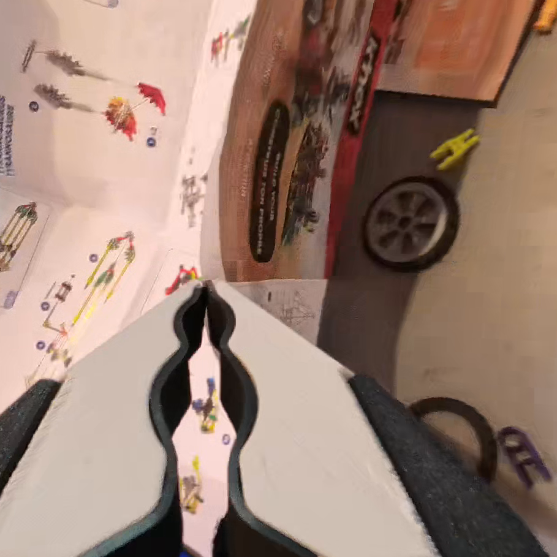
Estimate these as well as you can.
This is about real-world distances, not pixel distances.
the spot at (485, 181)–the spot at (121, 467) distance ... 8.5 in
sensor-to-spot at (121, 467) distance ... 2.8 in
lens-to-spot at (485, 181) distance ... 9.5 in
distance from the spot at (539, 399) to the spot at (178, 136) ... 10.9 in
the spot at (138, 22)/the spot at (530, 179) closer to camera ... The spot at (530, 179)
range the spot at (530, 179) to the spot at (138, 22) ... 10.2 in
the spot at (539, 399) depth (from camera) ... 8.3 in
